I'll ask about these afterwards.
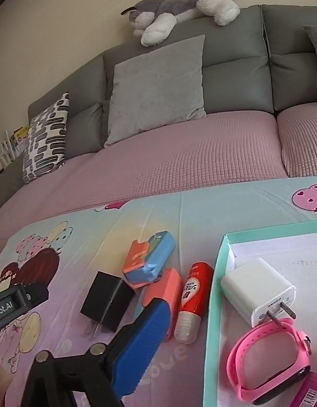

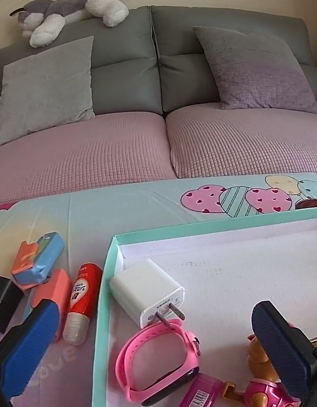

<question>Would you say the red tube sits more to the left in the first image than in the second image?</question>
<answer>No.</answer>
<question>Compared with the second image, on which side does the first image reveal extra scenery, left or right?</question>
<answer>Left.</answer>
